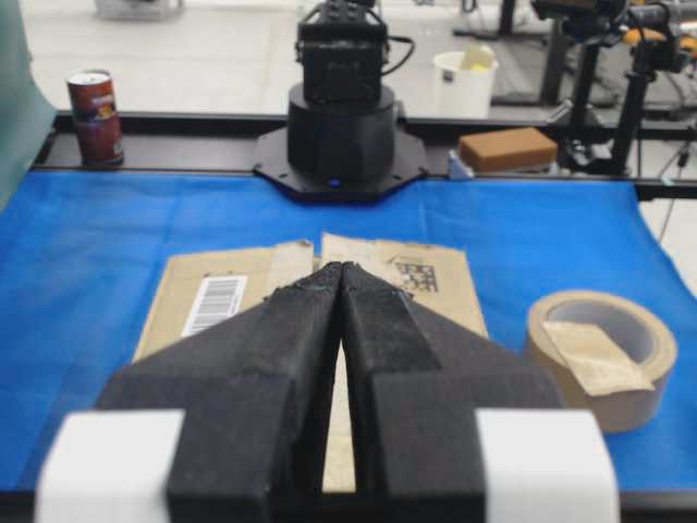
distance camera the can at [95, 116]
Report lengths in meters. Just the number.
0.831
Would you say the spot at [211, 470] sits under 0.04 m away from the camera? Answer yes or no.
no
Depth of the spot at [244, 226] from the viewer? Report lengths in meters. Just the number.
0.723
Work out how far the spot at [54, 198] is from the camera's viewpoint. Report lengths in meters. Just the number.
0.770
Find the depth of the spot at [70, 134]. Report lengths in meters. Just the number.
0.938
